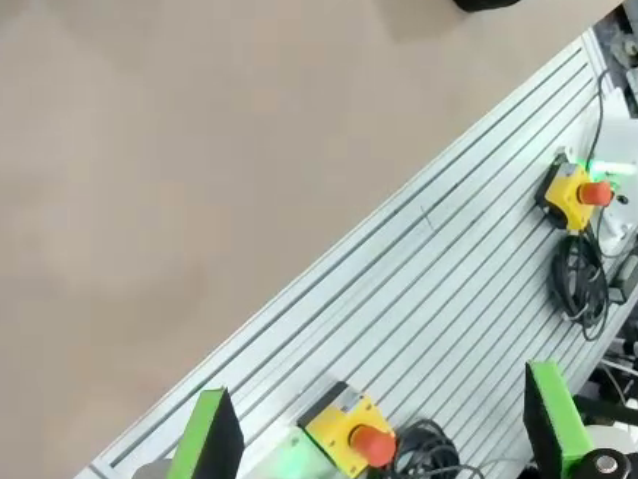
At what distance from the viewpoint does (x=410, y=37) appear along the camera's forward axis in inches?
17.89

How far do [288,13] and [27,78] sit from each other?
20.3 cm

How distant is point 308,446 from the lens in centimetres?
58.6

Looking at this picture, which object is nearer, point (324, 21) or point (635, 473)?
point (635, 473)

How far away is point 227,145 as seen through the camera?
37.9cm

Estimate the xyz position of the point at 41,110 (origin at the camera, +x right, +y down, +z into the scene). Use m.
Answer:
(-0.183, -0.083, 0.309)

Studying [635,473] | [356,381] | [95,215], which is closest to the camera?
[635,473]

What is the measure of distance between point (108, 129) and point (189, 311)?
140mm

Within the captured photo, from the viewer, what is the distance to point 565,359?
0.85 metres

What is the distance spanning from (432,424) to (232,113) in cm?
50.2

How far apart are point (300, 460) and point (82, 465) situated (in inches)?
11.80

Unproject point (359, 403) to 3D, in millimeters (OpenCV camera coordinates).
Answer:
(43, 181, 566)

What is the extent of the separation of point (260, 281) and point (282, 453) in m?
0.27

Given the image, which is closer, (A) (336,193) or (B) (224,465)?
(B) (224,465)

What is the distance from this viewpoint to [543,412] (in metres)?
0.11

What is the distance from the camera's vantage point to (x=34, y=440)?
0.32 metres

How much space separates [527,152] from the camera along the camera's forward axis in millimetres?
749

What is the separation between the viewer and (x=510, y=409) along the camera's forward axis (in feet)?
2.57

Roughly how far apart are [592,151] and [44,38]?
0.81m

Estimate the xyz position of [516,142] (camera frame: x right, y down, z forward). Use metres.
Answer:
(0.288, -0.144, 0.736)

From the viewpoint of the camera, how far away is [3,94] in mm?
295

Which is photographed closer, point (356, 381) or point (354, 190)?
point (354, 190)

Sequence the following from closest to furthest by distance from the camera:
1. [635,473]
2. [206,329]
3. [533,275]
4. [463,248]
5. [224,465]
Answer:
[635,473] < [224,465] < [206,329] < [463,248] < [533,275]
